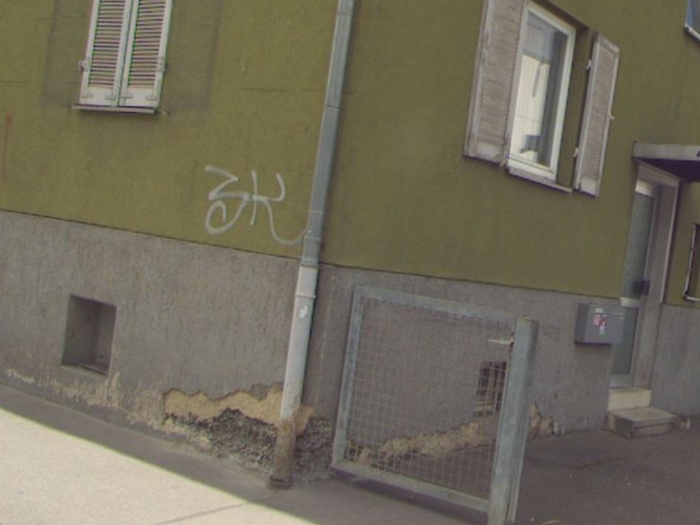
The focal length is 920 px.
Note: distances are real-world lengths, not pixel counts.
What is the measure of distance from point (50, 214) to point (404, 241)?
10.3 feet

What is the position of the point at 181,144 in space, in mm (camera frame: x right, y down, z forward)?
(-1133, -791, 6758)

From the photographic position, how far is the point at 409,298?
6162 mm

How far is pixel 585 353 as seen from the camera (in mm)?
8100

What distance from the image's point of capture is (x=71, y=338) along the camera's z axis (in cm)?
751

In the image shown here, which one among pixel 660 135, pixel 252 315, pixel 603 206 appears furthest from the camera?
pixel 660 135

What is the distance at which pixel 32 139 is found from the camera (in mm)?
8010

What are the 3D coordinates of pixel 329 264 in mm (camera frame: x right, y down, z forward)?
(-103, 10, 5694)

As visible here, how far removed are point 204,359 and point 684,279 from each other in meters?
5.57

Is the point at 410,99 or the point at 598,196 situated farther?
the point at 598,196

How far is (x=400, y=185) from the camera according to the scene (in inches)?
235

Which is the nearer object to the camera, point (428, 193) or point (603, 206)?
point (428, 193)

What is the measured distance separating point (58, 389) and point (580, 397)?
169 inches

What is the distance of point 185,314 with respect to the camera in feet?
21.6

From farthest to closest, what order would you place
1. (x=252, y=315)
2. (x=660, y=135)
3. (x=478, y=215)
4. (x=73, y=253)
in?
(x=660, y=135) → (x=73, y=253) → (x=478, y=215) → (x=252, y=315)

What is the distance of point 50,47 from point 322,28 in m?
2.92

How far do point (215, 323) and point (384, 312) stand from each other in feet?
3.81

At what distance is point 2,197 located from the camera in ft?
27.0

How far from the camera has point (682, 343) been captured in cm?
974

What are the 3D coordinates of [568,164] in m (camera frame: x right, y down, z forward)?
(1.83, -0.80, 7.57)

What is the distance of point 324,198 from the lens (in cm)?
559

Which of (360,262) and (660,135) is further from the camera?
(660,135)

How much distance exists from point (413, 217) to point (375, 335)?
80cm
